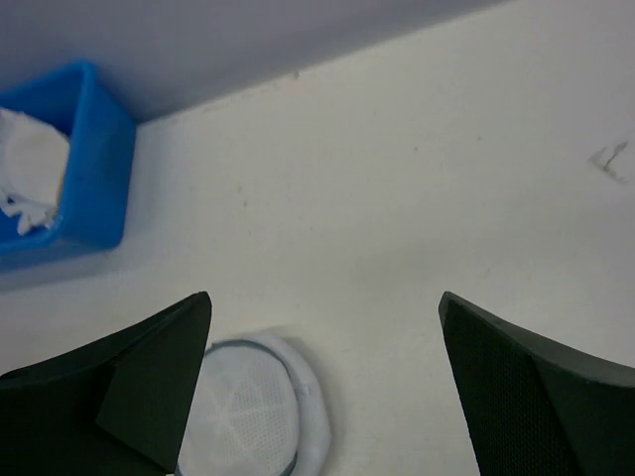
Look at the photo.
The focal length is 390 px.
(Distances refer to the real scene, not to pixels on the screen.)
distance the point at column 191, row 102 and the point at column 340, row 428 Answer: Between the point at column 191, row 102 and the point at column 340, row 428, the distance is 56.0 centimetres.
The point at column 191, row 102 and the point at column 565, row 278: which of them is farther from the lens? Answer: Comparing how far the point at column 191, row 102 and the point at column 565, row 278 are from the camera, the farther is the point at column 191, row 102.
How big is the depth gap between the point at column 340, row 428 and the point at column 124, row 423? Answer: Compared with the point at column 124, row 423, the point at column 340, row 428 is farther from the lens by 32.9 centimetres.
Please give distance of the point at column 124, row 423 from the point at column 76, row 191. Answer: Straight-line distance, the point at column 124, row 423 to the point at column 76, row 191: 53.9 centimetres.
